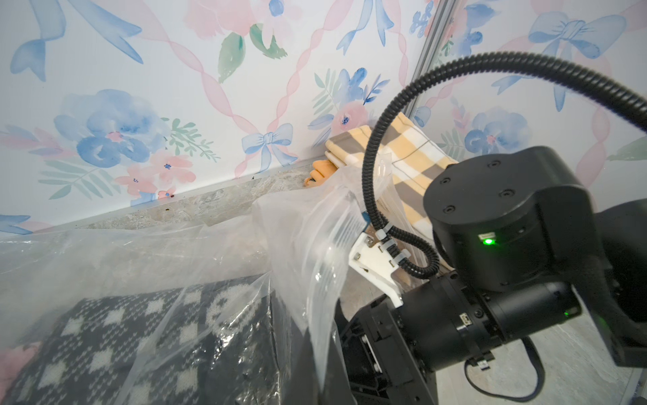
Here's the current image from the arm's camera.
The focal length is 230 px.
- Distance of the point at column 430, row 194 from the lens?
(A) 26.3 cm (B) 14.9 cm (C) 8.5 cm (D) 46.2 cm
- (B) 14.9 cm
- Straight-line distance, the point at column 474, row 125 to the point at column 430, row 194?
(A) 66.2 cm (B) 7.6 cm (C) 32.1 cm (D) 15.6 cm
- (A) 66.2 cm
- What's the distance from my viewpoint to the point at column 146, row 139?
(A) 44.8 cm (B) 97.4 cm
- (A) 44.8 cm
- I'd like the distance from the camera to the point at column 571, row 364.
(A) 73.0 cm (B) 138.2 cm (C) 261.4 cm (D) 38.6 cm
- (D) 38.6 cm
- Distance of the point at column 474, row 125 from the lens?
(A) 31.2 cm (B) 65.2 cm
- (B) 65.2 cm
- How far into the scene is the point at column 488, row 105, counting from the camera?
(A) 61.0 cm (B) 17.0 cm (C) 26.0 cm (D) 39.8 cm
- (A) 61.0 cm
